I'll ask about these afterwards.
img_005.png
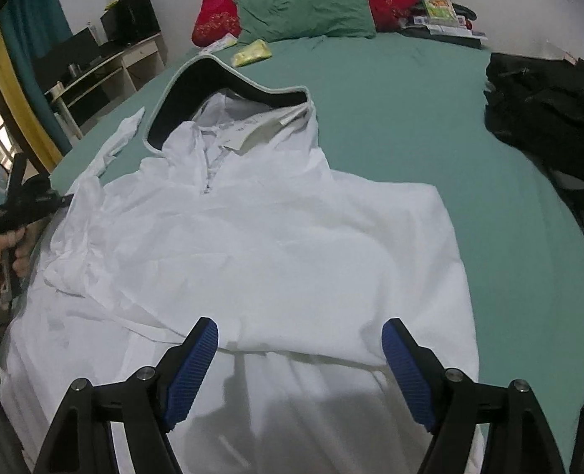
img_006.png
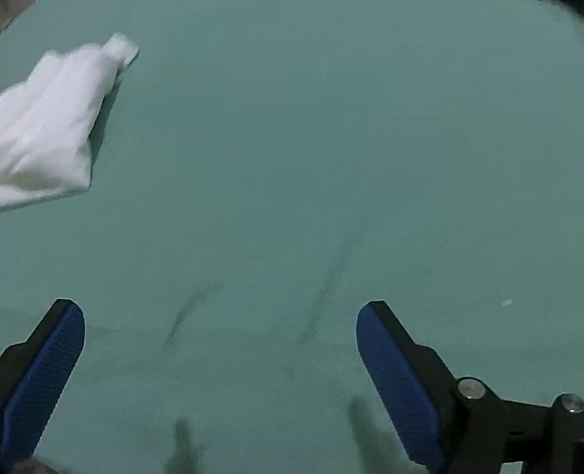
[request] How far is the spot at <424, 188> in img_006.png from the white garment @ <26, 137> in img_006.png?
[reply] Around 342mm.
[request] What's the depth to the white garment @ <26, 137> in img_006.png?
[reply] 298mm, roughly.
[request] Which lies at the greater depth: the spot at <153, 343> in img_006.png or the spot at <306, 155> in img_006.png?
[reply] The spot at <306, 155> in img_006.png, I'd say.
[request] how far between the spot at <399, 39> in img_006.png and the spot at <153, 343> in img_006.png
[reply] Approximately 347mm.
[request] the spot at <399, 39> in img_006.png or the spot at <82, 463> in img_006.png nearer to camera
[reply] The nearer one is the spot at <82, 463> in img_006.png.
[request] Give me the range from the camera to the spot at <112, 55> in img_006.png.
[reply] Approximately 392mm.
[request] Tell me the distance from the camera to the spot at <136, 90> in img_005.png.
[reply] Roughly 1334mm from the viewpoint.
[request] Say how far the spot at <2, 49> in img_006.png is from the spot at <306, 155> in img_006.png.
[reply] Close to 773mm.
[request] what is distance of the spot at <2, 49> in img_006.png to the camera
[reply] That's 603mm.
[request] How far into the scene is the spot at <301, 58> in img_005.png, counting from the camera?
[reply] I'd say 540mm.
